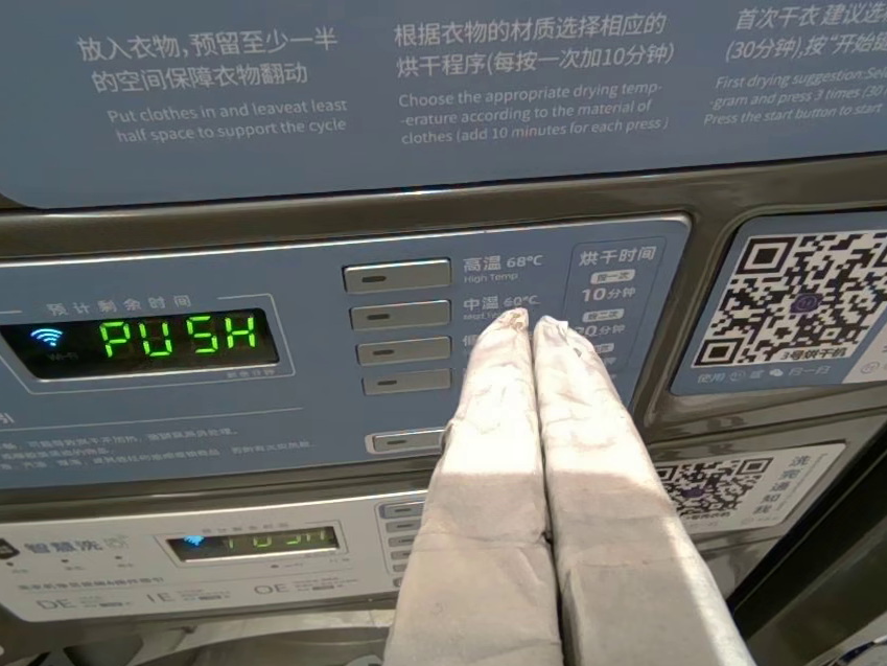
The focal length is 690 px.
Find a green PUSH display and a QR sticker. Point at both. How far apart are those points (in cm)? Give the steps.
Green PUSH display: at (180, 337), depth ~ 19.0 cm
QR sticker: at (807, 299), depth ~ 22.4 cm
Offset in the image plane ~ 19.0 cm
Depth offset = 22.4 - 19.0 = 3.4 cm
Total distance = sqrt(offset in the image plane**2 + depth offset**2) = sqrt(19.0**2 + 3.4**2) = 19.3 cm
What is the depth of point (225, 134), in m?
0.145
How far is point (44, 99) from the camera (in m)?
0.134
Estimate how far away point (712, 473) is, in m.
0.319
